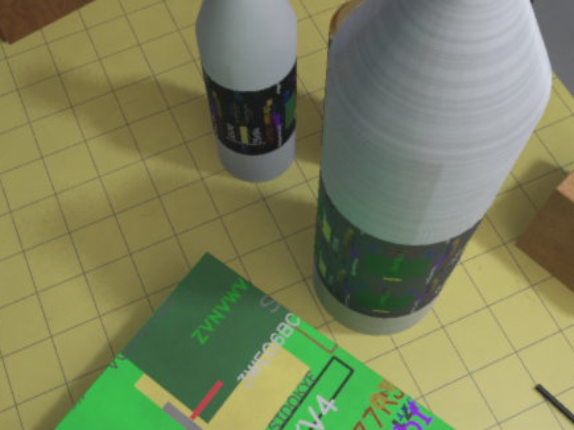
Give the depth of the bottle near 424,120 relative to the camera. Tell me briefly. About 25.5cm from the camera.
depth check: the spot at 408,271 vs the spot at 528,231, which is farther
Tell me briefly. That's the spot at 528,231.
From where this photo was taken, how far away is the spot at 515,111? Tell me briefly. Its depth is about 25.8cm.
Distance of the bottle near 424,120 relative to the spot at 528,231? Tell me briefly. roughly 25.2cm
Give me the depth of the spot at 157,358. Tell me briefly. Roughly 40.9cm.
